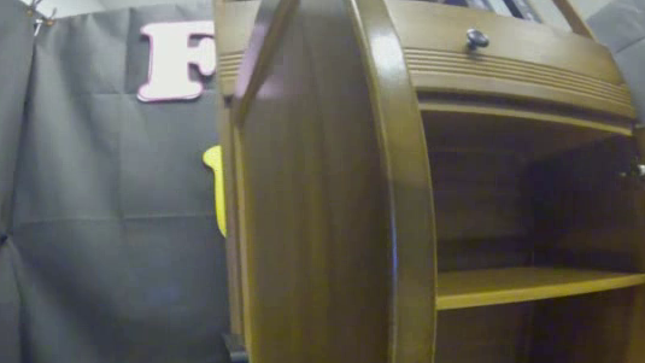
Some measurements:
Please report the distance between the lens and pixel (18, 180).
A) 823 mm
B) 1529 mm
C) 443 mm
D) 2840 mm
A
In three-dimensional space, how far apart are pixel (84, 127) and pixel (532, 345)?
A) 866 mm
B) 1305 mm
B
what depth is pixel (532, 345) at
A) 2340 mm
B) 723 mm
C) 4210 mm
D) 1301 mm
B
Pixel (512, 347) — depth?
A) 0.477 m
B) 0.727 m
B
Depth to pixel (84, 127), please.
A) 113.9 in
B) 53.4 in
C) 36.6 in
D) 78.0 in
C
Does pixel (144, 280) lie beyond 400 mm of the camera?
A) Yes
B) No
A
